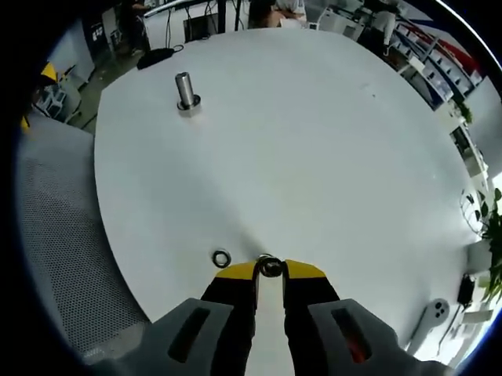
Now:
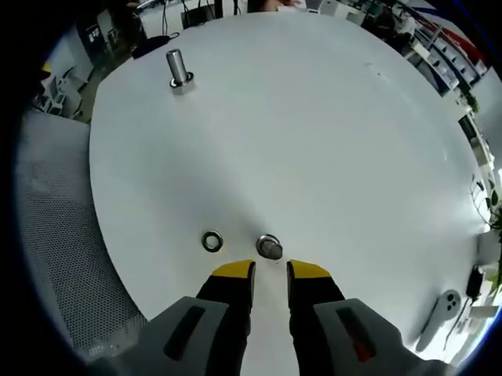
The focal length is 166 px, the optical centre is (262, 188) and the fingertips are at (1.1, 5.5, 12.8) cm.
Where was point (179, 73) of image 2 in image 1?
[187, 96]
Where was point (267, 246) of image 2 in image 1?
[268, 266]
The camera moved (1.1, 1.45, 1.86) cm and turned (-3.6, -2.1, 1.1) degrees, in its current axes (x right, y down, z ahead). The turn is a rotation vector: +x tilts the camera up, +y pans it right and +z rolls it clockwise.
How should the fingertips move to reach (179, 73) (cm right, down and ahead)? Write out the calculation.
Match in image 1: (187, 96)
Lens distortion: too large to triangulate
Depth ≈ 15.5 cm
Right of the camera ≈ -10.7 cm
Down from the camera ≈ -14.8 cm
From the fingertips = (right, down, depth) − fingertips = (-10.7, -14.8, 15.5) − (1.1, 5.5, 12.8) = (-11.8, -20.3, 2.7) cm
Would the fingertips close on that exact spot? no
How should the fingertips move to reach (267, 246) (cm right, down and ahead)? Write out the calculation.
Match in image 1: (268, 266)
Lens distortion: too large to triangulate
Depth ≈ 14.1 cm
Right of the camera ≈ 0.4 cm
Down from the camera ≈ 5.1 cm
From the fingertips = (right, down, depth) − fingertips = (0.4, 5.1, 14.1) − (1.1, 5.5, 12.8) = (-0.7, -0.4, 1.3) cm
Would the fingertips close on that exact spot? maybe
